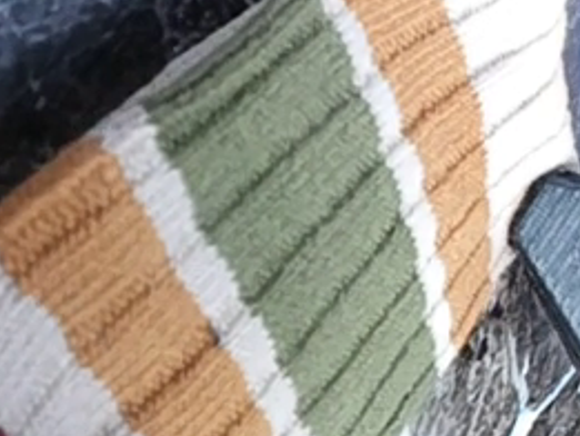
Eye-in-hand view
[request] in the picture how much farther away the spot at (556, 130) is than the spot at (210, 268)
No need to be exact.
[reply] 3 inches.
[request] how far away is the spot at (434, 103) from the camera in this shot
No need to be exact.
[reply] 5 inches.
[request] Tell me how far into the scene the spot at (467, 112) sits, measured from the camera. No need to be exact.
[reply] 5 inches.
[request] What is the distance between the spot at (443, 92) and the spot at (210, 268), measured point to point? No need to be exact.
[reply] 2 inches.
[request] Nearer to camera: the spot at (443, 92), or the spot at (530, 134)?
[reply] The spot at (443, 92).
